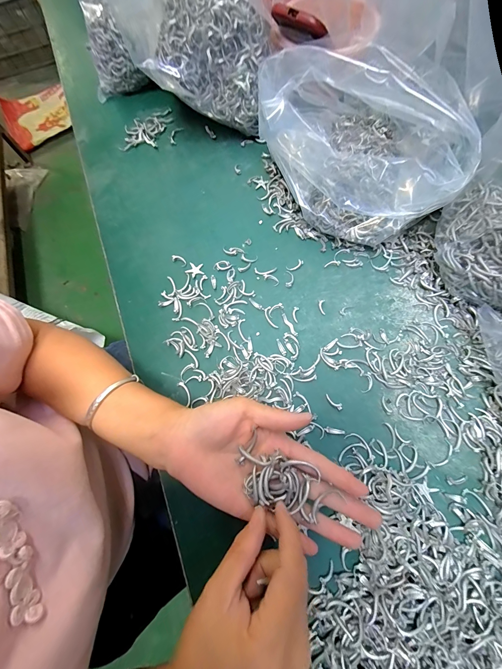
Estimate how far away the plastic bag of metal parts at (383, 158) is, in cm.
35.1
